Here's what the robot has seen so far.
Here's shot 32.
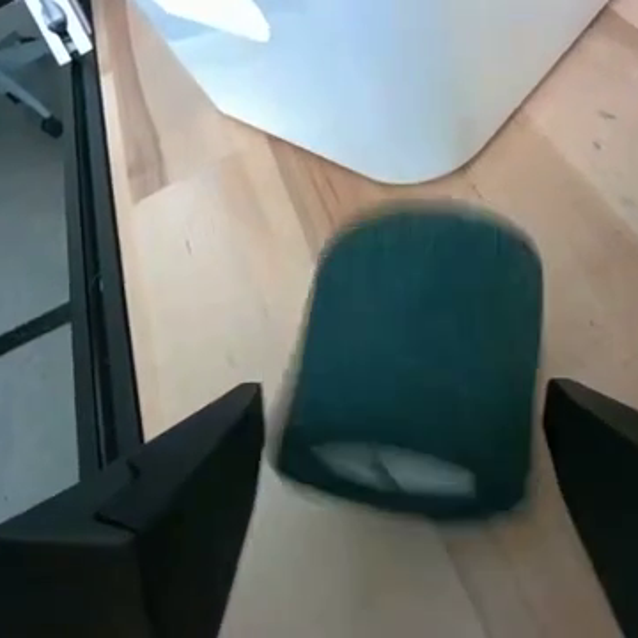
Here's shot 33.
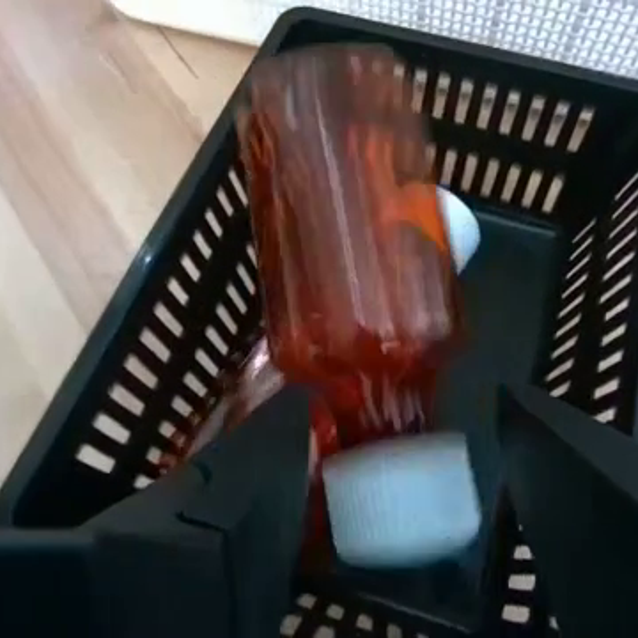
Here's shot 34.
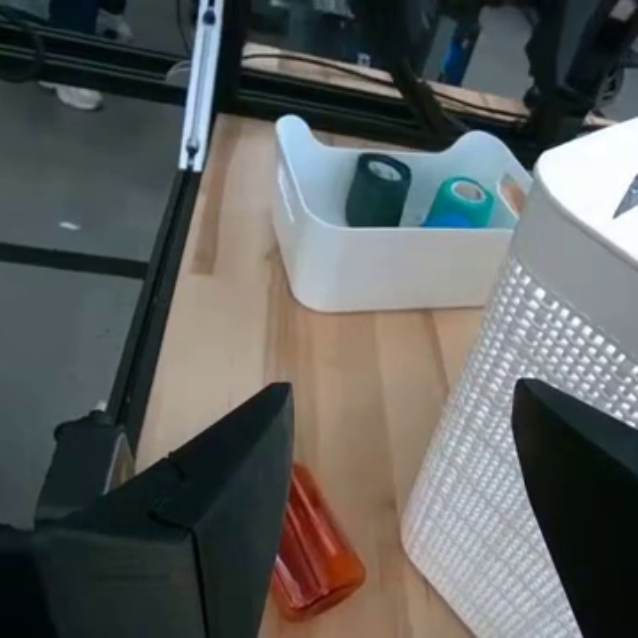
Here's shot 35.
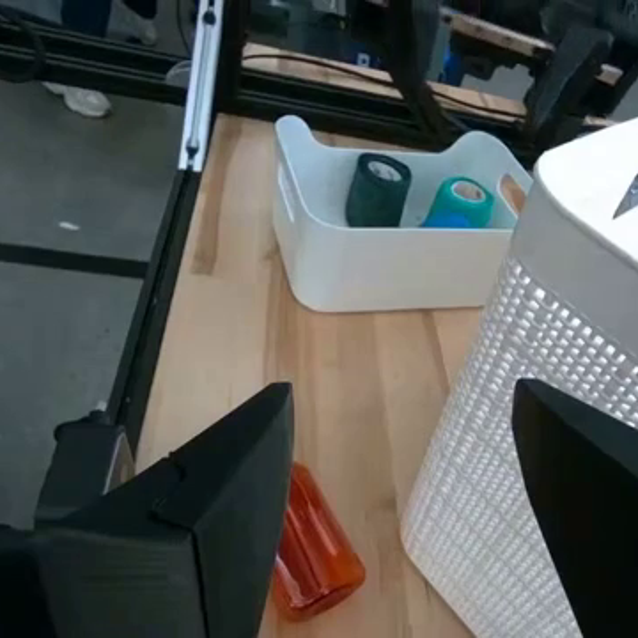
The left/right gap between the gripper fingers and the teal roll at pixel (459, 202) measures 6.5 cm right.
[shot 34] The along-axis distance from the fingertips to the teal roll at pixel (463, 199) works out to 35.0 cm.
